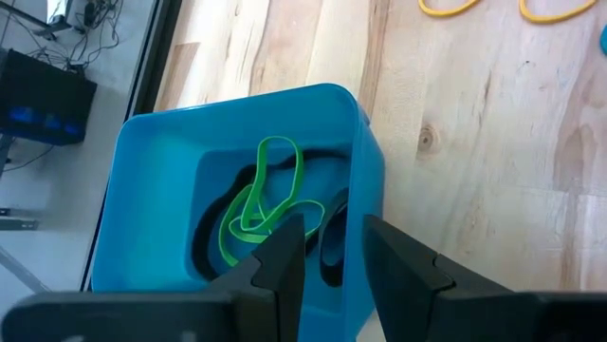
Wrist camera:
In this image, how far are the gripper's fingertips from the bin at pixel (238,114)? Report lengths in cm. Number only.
10.4
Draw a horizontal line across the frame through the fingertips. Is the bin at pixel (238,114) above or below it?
above
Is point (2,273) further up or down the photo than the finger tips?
down
